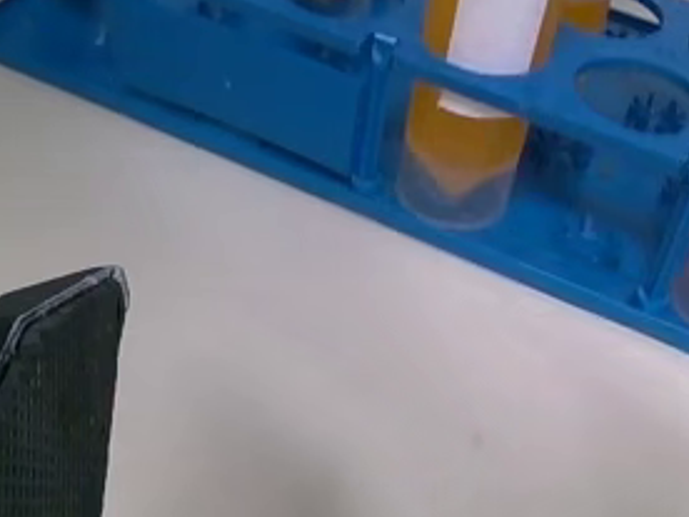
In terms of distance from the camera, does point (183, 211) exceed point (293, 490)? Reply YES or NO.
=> YES.
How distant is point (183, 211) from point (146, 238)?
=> Somewhere around 13 mm.
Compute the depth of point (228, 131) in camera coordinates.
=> It's roughly 247 mm from the lens.
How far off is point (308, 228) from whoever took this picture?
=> Somewhere near 229 mm.
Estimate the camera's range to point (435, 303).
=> Depth: 215 mm.
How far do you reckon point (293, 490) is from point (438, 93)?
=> ~92 mm
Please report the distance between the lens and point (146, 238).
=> Estimated at 219 mm.
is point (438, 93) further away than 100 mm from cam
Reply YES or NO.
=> YES.
